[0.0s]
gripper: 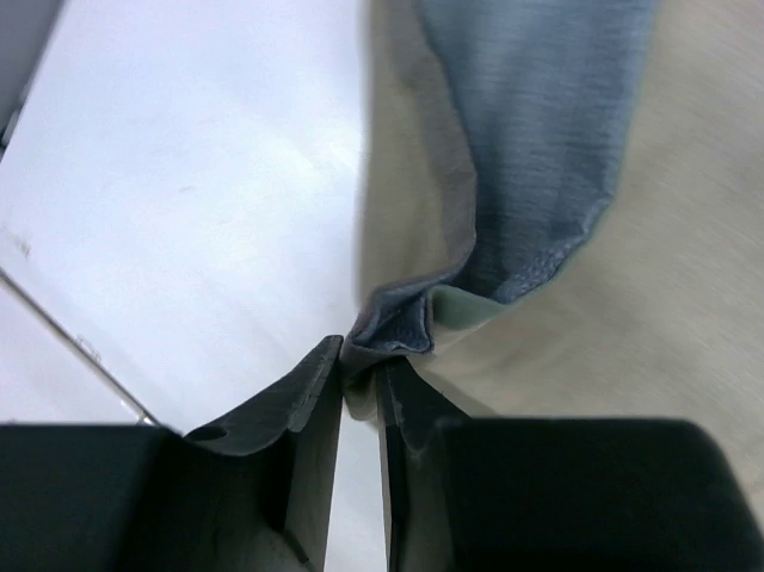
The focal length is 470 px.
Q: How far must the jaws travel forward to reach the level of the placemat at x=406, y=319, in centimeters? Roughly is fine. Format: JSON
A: {"result_cm": 1}
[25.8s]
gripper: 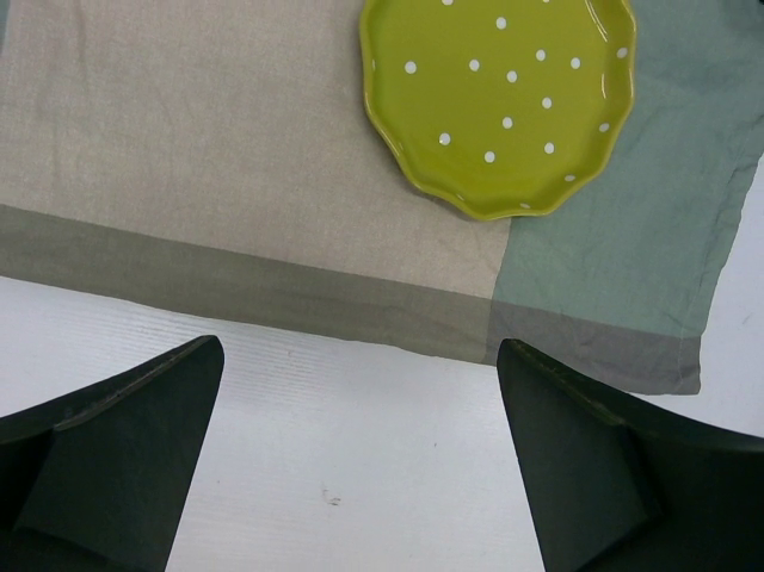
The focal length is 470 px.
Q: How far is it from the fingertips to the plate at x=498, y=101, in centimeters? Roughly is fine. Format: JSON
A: {"result_cm": 23}
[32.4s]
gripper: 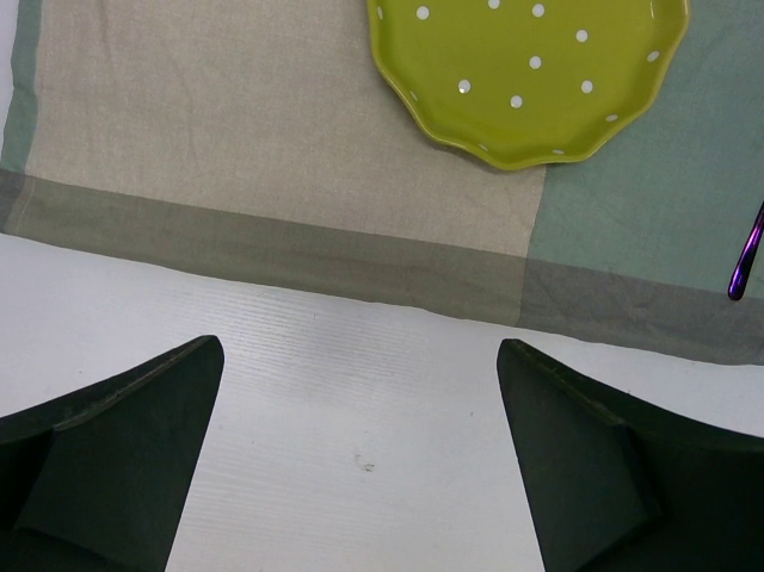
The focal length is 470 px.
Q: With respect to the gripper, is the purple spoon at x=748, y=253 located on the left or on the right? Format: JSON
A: {"result": "right"}
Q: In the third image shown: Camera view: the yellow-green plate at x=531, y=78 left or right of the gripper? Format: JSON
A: {"result": "right"}
